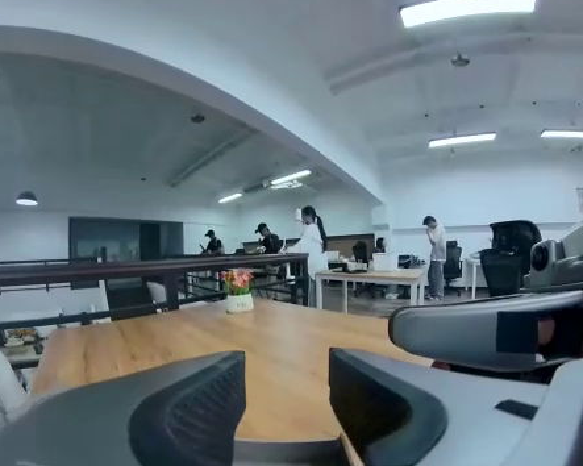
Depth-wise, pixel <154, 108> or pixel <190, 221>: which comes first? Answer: pixel <154, 108>
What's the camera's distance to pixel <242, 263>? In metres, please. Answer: around 1.37 m
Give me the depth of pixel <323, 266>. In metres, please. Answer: around 2.58 m
